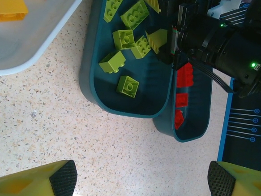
**Where do I need to move, side to side and up and down, to be pointing at the white tub near (37, 38) in cm?**
left: 13.1; up: 4.9

**wrist view, fingers at the orange-yellow brick near (12, 9), up or down?**
up

**Which way is the orange-yellow brick near (12, 9) from the fingertips, left or right, and how far in cm?**
left: 14.2

**What is the depth value of the orange-yellow brick near (12, 9) in cm? Number only.**
18.8

